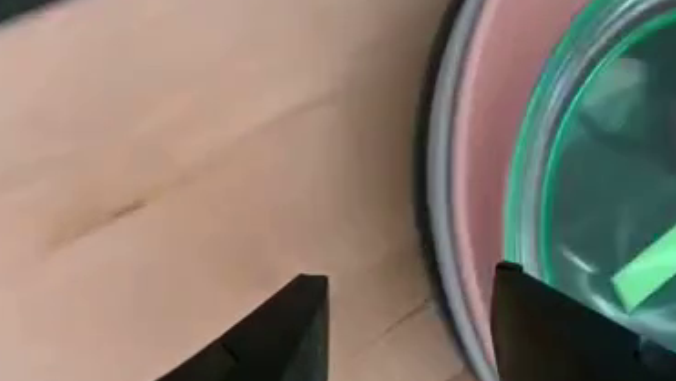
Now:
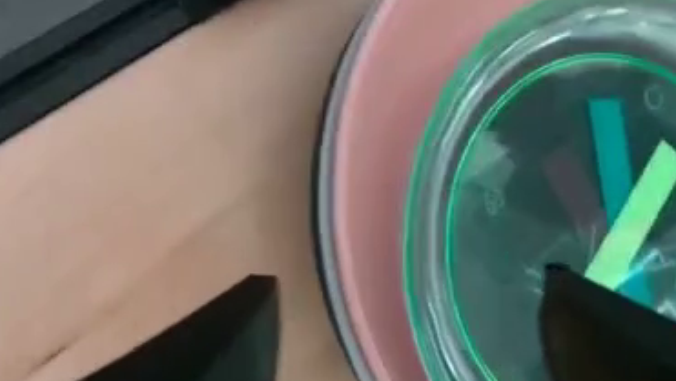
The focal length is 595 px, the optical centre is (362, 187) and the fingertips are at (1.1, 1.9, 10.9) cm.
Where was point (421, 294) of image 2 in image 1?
[516, 219]
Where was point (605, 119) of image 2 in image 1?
out of view
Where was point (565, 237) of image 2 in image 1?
[671, 183]
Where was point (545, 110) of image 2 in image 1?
out of view
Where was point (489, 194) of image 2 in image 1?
[602, 121]
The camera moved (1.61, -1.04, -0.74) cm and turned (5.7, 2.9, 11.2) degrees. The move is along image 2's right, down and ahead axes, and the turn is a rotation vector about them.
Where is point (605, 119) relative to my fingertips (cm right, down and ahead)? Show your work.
Same point in image 1: out of view, so can't triangulate
Depth ≈ 18.9 cm
Right of the camera = (x - centre x) × depth / focal length = (605 - 362) × 18.9 / 595 = 7.7 cm
Down from the camera = (y - centre y) × depth / focal length = (119 - 187) × 18.9 / 595 = -2.2 cm
From the fingertips = (right, down, depth) - fingertips = (7.7, -2.2, 18.9) - (1.1, 1.9, 10.9) = (6.6, -4.1, 8.0) cm
Is that point where the fingertips would close? no
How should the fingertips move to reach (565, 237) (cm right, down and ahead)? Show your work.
Same point in image 1: (671, 183)
Lens distortion: small
Without the rotation = (671, 183) rotated by (-5.7, -2.9, -11.2) degrees = (633, 186)
Disparity in x = 633 - 565 = 68 px
Pixels from centre = 633 - 362 = 271 px
Depth = (focal length × move right - pixels from centre × move ahead) / disparity = (595 × 1.61 - 271 × (-0.74)) / 68 = (957.95 - (-200.54)) / 68 = 1158.49 / 68 = 17.0 cm
Right of the camera = (x - centre x) × depth / focal length = (565 - 362) × 17.0 / 595 = 5.8 cm
Down from the camera = (y - centre y) × depth / focal length = (237 - 187) × 17.0 / 595 = 1.4 cm
From the fingertips = (right, down, depth) - fingertips = (5.8, 1.4, 17.0) - (1.1, 1.9, 10.9) = (4.7, -0.5, 6.1) cm
Is that point where the fingertips would close? no
